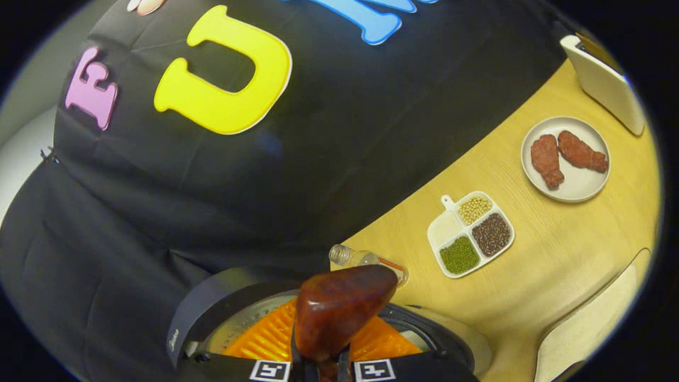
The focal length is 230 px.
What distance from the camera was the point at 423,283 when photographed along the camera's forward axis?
417 millimetres

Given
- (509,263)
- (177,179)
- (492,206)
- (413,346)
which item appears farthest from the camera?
(177,179)

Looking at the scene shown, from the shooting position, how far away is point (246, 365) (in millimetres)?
54

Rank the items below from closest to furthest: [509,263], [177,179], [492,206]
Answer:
[509,263] → [492,206] → [177,179]

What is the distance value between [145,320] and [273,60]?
3.539 ft

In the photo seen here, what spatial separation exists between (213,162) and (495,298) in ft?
2.359

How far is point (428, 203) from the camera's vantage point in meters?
0.537

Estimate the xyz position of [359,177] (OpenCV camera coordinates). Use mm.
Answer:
(51, -38, 582)

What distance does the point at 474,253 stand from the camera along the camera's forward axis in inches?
14.10

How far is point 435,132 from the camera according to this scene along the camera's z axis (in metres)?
0.506

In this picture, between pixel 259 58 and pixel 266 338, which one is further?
pixel 259 58

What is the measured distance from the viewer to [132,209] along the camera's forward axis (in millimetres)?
560

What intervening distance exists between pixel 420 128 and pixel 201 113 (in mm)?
522

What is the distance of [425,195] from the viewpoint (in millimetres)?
560

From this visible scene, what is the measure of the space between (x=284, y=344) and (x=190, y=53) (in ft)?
2.005

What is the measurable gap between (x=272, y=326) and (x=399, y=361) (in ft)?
0.213

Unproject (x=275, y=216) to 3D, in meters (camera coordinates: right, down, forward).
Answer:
(-0.188, 0.086, 0.650)

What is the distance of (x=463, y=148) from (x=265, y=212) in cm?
59.0

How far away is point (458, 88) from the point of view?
43.4 centimetres

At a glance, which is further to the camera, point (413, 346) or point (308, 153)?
point (308, 153)

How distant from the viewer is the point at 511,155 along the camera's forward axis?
0.392 metres

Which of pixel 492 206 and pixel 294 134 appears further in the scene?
pixel 294 134

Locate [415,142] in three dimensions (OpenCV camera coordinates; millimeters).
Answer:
(186, -135, 524)
